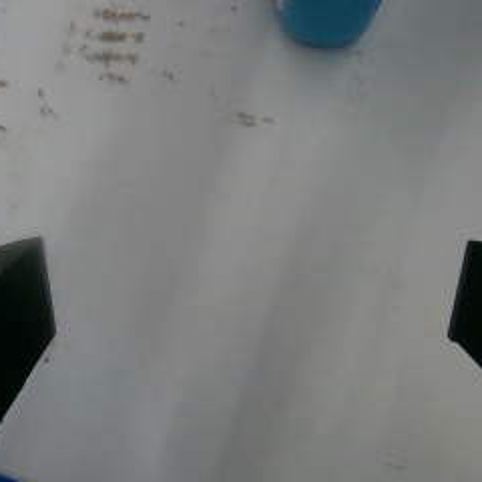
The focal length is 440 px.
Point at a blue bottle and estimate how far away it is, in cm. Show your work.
Location: (324, 23)
Opposite edges: (282, 23), (370, 23)
Size in pixels = 370 - 282 = 88 px
Physical size ~ 3.8 cm
Depth = focal length * physical size / size in pixels = 440 * 3.8 / 88 = 19.0 cm
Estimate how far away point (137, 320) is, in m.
0.199
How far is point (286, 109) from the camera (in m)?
0.204
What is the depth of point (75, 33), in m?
0.217
